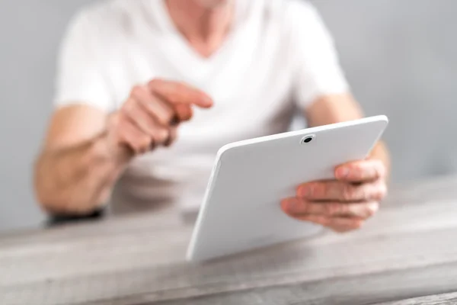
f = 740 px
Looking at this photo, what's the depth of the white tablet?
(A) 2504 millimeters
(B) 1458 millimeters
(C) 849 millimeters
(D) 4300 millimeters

C

